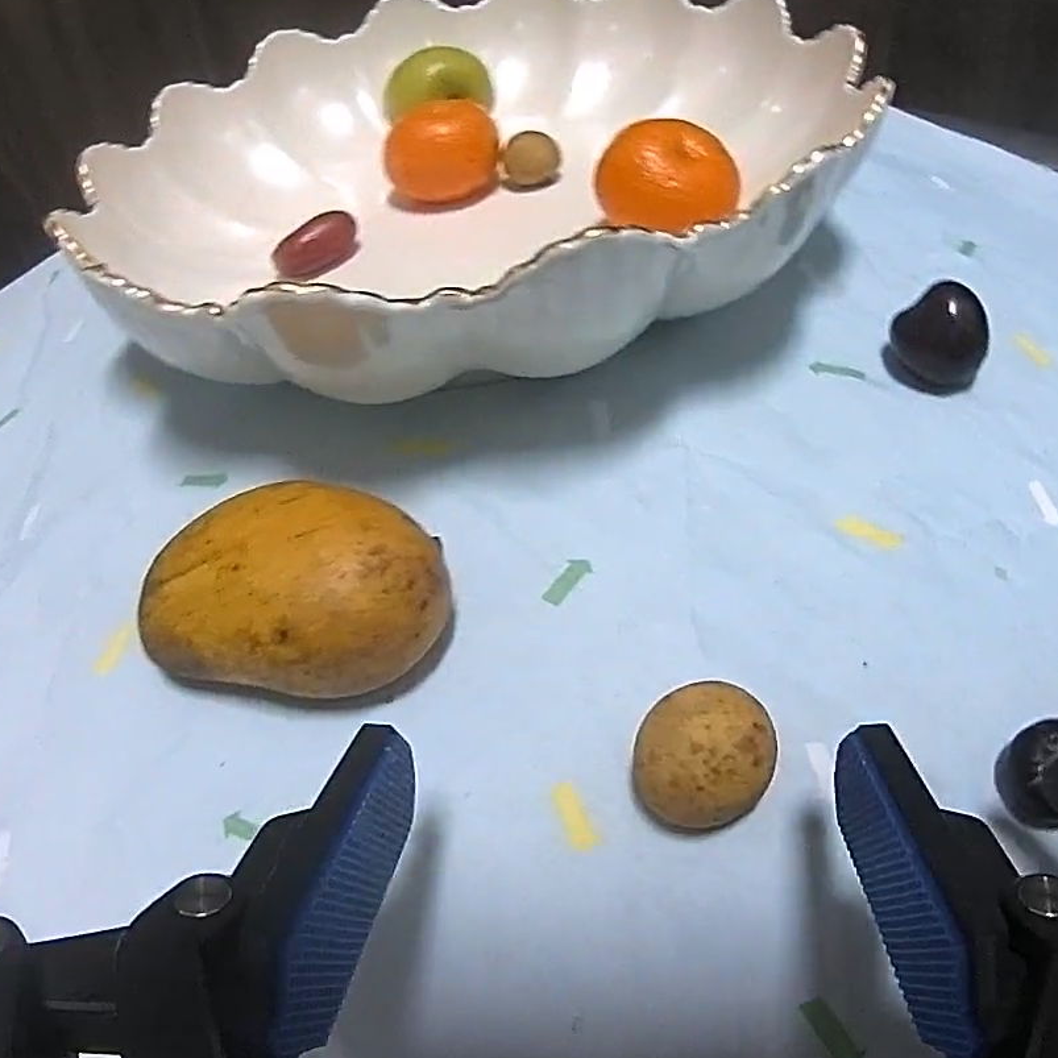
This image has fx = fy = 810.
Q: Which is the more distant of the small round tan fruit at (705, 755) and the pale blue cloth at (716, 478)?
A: pale blue cloth
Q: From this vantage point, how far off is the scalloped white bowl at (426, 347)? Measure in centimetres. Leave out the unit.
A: 16.9
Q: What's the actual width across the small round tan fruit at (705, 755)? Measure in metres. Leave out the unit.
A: 0.026
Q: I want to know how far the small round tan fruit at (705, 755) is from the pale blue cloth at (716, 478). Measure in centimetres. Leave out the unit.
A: 8.5
